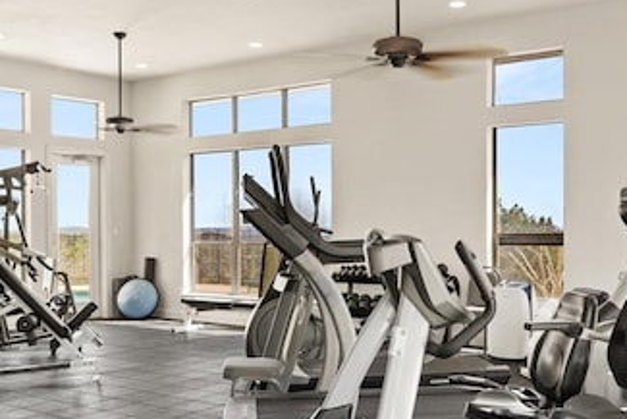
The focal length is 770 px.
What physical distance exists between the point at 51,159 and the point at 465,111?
5718 millimetres

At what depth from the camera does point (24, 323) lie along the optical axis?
765 cm

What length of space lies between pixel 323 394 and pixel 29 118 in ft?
25.2

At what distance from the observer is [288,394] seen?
4.30m

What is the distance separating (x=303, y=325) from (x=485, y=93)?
452 cm

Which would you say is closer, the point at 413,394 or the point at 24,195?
the point at 413,394

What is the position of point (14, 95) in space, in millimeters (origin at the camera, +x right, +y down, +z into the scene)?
(-3865, -1465, 10453)

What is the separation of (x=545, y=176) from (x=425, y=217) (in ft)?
4.63

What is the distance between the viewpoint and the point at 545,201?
7780mm

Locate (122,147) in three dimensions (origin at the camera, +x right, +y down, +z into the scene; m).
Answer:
(-2.77, -0.89, 11.58)

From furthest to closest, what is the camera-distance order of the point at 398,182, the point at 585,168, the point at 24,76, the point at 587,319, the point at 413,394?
the point at 24,76 > the point at 398,182 > the point at 585,168 > the point at 587,319 > the point at 413,394

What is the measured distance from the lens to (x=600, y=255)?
7.20m

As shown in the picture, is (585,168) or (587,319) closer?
(587,319)

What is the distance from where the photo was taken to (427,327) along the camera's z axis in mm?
2047

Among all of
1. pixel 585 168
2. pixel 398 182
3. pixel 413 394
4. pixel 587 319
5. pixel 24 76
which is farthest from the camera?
pixel 24 76

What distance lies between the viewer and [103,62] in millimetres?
10412

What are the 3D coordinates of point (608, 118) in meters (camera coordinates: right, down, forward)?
(2.81, -0.86, 7.21)

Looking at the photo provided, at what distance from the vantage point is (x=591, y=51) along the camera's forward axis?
7.36m

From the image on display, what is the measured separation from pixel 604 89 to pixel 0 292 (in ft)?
21.0

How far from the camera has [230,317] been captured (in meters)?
10.0

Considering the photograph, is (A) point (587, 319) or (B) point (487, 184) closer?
(A) point (587, 319)

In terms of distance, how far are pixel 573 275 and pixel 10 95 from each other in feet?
24.4

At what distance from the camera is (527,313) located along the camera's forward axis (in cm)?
713
